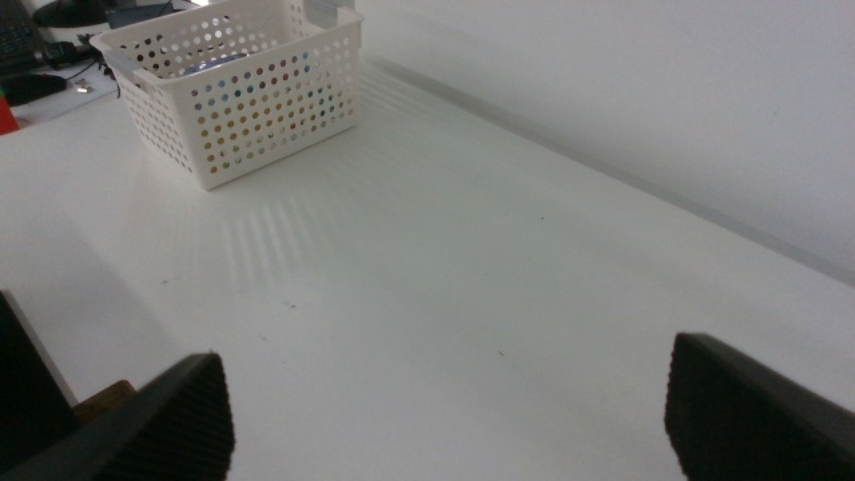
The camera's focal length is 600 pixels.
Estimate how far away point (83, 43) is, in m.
0.990
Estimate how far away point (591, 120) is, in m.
0.774
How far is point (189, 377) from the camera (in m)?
0.108
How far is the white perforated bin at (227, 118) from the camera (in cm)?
71.3
